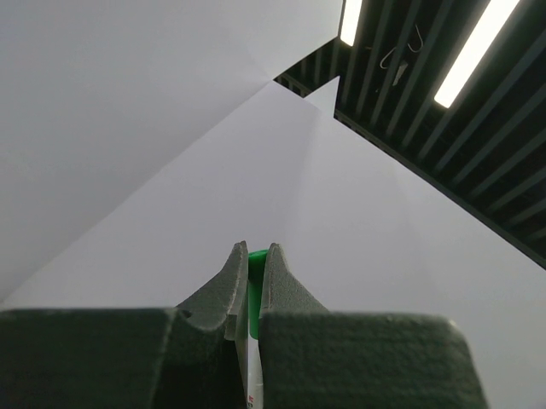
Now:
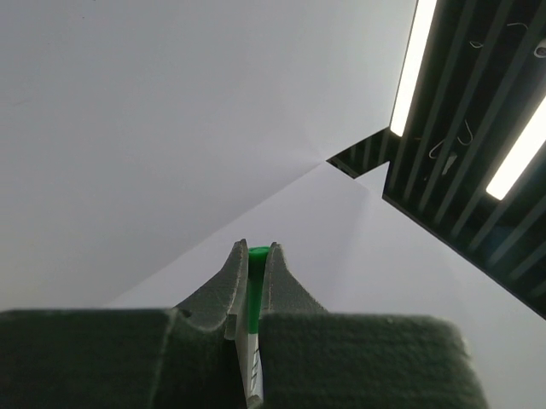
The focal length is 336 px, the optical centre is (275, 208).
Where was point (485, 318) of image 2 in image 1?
[430, 226]
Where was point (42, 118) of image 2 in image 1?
out of view
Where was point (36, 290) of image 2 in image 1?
out of view
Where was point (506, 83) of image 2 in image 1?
out of view
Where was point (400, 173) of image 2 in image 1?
[352, 86]
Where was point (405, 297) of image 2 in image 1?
[358, 215]
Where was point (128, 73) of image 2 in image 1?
out of view
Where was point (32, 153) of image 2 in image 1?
out of view
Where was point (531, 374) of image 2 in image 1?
[465, 269]
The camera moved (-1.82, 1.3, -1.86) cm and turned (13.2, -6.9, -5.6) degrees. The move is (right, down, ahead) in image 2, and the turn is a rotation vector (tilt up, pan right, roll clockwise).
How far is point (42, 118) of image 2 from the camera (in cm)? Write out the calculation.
In image 1: out of view, so can't triangulate
Depth by eye ~ 52.1 cm
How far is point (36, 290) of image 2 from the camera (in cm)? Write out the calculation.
In image 1: out of view, so can't triangulate
Depth by eye ~ 72.3 cm
